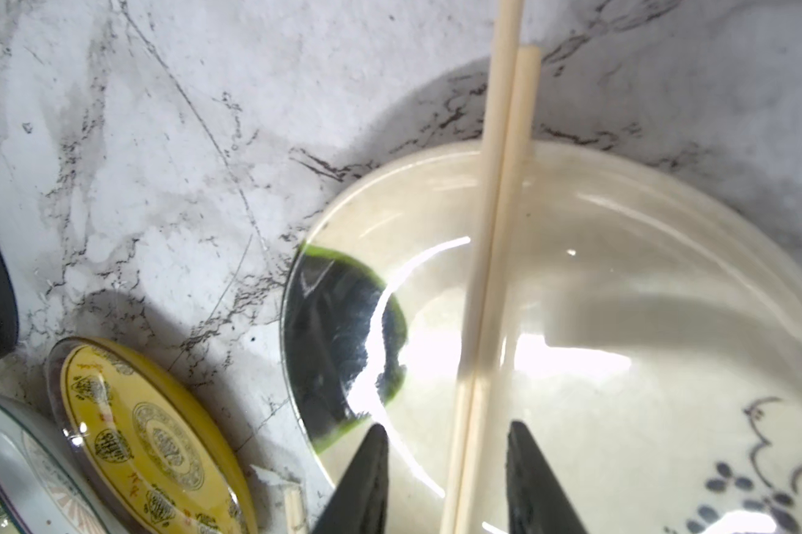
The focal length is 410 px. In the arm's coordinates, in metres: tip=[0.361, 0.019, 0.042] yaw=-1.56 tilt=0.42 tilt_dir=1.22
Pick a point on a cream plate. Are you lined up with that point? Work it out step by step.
Cream plate: at (701, 307)
Where the gripper would land: (480, 387)
Gap right in the picture ≈ 0.048 m
Gap up in the picture ≈ 0.033 m
Picture right, in the arm's axes = (cos(yaw), sin(yaw)) = (cos(-1.56), sin(-1.56)) = (0.011, -1.000)
Picture up, in the arm's axes = (-sin(yaw), cos(yaw)) = (1.000, 0.011)
Move = gap right × picture right + gap up × picture up = 0.048 × (0.011, -1.000) + 0.033 × (1.000, 0.011) = (0.034, -0.048) m
Goal = tip + move = (0.361, 0.019) + (0.034, -0.048) = (0.395, -0.029) m
Length of the move = √(0.034² + (-0.048)²) = 0.059 m
Lined up (within 0.02 m)? 0.059 ≥ 0.02, so no
